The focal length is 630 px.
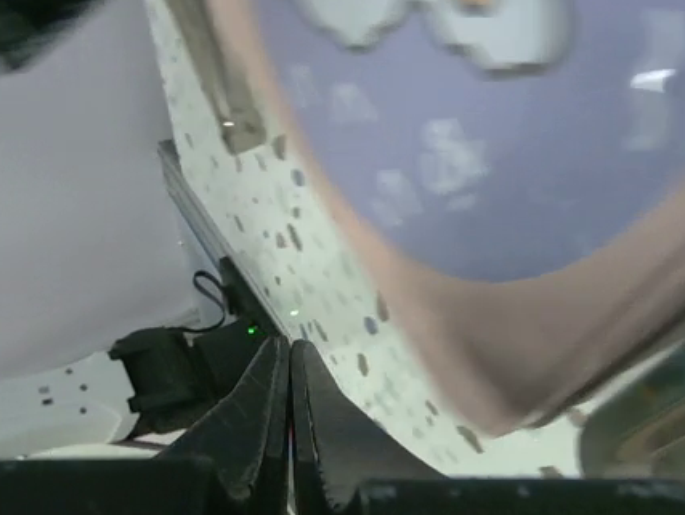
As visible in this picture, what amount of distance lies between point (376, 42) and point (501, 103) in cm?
4.3

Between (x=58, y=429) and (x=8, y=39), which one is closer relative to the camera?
(x=8, y=39)

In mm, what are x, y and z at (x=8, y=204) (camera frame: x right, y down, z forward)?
(-374, -60, 681)

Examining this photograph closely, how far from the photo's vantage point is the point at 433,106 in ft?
0.447

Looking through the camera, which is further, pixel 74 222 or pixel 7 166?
pixel 74 222

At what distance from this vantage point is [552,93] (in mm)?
106

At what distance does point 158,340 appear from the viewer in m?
0.531

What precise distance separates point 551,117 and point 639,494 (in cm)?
8.4

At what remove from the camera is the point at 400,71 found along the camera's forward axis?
14.3cm

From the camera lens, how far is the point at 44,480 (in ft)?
0.105

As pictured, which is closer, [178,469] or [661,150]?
[178,469]

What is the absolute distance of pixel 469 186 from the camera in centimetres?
13.5

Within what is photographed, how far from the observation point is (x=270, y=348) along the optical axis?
0.435 ft

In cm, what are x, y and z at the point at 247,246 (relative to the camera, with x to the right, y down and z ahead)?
(-8.4, -1.0, 55.6)

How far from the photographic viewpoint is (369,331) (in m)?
0.376

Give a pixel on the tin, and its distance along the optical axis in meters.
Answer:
[493,140], 0.123 meters

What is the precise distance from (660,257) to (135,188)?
72.9 cm

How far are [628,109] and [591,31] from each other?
0.042 feet
